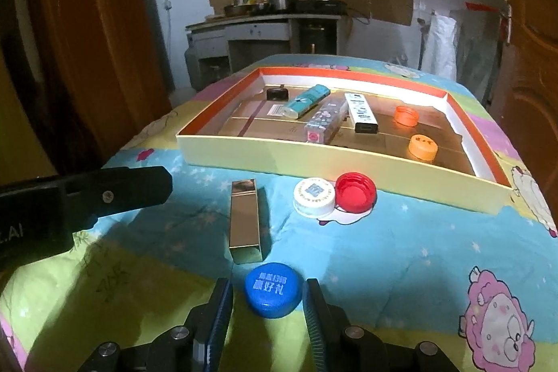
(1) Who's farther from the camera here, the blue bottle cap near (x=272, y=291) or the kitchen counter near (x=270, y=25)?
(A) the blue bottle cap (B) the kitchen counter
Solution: (B) the kitchen counter
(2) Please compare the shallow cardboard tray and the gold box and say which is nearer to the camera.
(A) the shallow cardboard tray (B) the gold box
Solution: (B) the gold box
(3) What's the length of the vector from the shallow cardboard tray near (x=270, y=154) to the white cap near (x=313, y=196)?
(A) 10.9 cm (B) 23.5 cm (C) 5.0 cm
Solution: (C) 5.0 cm
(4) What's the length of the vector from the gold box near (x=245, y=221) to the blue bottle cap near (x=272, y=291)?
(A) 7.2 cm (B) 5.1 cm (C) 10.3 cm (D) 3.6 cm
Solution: (B) 5.1 cm
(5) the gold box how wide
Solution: 1.8 cm.
